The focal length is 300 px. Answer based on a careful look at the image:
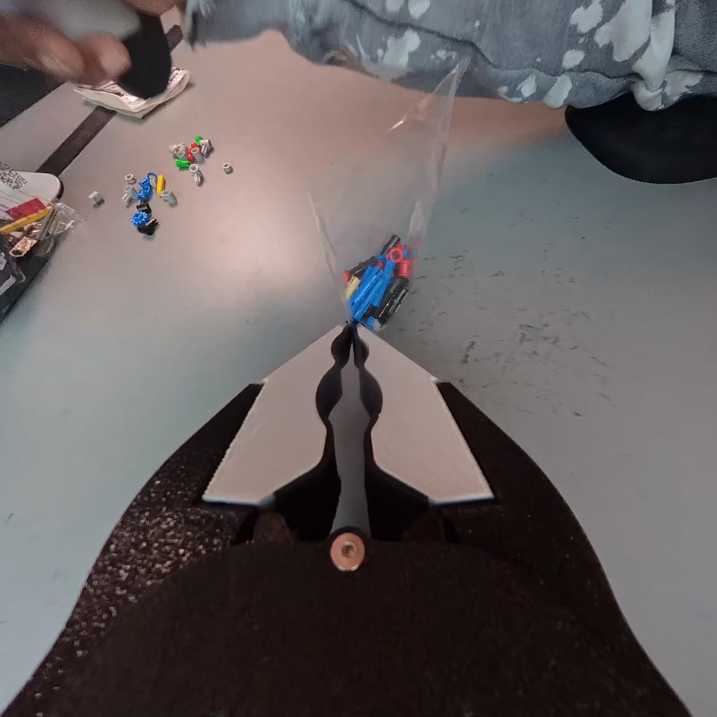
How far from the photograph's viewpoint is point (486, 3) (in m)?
0.154

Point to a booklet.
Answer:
(132, 97)

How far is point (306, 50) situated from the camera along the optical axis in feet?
0.509

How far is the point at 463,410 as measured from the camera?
8.7cm

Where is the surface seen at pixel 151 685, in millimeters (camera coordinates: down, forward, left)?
(42, 38, 26)

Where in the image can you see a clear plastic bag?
(422, 163)

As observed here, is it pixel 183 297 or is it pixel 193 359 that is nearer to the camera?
pixel 193 359

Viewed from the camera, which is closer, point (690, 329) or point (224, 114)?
point (690, 329)

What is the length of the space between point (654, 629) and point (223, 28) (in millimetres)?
321

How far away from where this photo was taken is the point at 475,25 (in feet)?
0.525

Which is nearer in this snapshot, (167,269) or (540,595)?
(540,595)

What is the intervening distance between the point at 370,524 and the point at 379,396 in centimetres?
8.5

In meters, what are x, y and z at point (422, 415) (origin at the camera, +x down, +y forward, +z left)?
(0.016, 0.085, -0.018)

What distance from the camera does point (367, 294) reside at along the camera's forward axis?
148mm

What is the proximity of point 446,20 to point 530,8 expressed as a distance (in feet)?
0.141

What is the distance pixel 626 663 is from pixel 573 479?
125mm

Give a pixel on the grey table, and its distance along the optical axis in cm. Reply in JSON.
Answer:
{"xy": [543, 310], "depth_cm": 18.7}

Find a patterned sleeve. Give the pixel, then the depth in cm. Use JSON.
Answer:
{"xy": [504, 42], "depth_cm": 16.6}

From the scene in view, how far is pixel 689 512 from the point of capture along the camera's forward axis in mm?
138

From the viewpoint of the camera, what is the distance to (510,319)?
186mm

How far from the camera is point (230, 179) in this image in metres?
0.264
